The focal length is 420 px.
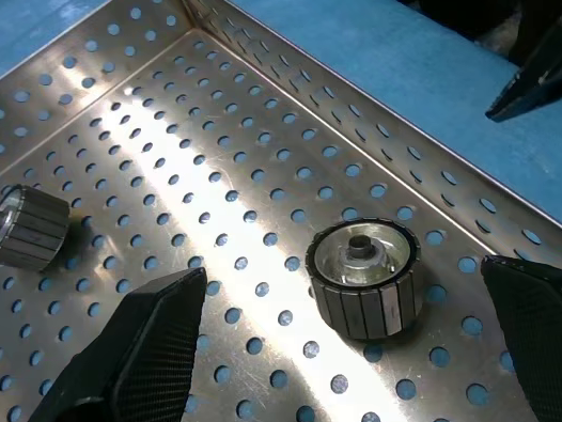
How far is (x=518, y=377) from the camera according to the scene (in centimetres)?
8.3

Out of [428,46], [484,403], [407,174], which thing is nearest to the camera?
[484,403]

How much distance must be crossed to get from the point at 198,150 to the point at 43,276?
3.65 inches

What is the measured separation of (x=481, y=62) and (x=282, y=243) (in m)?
0.132

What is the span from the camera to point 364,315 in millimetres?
130

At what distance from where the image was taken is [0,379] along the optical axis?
0.580 feet

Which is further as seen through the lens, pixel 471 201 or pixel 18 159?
pixel 18 159

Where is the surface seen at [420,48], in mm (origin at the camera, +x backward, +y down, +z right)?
(-211, -83, 71)

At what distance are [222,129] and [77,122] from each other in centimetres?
10.0

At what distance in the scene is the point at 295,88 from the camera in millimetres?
199

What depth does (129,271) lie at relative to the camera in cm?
18.7

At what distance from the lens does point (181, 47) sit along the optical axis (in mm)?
259

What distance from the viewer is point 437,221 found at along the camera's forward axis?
6.31 inches

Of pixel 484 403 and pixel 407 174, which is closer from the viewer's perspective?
pixel 484 403

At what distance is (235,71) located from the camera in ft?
0.760

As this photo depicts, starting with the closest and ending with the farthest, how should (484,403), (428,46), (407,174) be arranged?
(484,403) → (407,174) → (428,46)

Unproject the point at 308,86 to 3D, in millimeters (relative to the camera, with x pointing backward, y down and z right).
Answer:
(-186, -55, 12)

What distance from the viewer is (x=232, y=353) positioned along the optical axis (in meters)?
0.153

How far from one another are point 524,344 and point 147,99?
0.222 m

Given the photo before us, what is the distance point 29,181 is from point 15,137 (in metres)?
0.028

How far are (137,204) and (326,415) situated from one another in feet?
0.423

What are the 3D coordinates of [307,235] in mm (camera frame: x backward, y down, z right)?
(-169, 10, 11)
